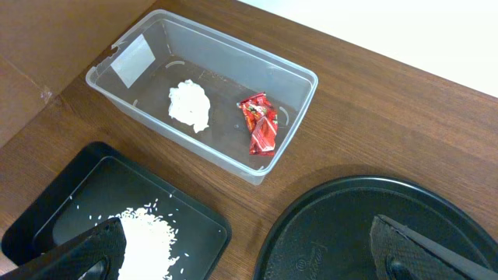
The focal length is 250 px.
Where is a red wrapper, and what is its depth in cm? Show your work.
Location: (258, 110)
Opposite edges: (248, 128), (277, 121)
Size in the image = √((277 − 248)² + (128 − 121)²) = 30 px
Actual size ≈ 5.1 cm
Distance from the camera = focal length × actual size / size in the image = 250 × 5.1 / 30 = 42.5 cm
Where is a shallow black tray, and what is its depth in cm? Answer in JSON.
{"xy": [103, 185], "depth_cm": 40.0}
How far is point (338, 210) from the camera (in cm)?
38.4
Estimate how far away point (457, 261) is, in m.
0.061
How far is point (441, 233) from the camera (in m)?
0.371
